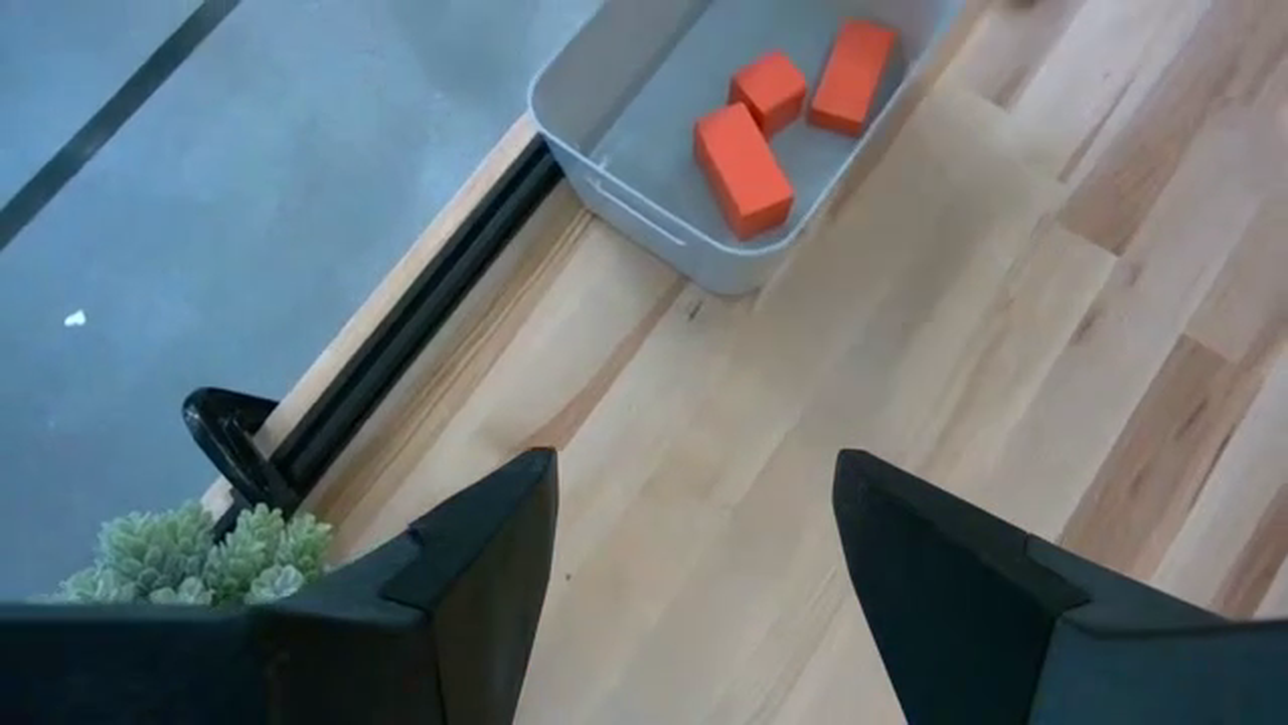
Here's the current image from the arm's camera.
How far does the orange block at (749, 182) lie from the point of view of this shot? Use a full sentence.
From the viewpoint of this photo, the orange block at (749, 182) is 326 mm away.
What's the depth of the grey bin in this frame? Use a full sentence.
Looking through the camera, the grey bin is about 361 mm away.
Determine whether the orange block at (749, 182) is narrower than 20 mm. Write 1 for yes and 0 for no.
0
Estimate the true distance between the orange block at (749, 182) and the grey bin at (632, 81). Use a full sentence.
A string stretched from the orange block at (749, 182) to the grey bin at (632, 81) would measure 96 mm.
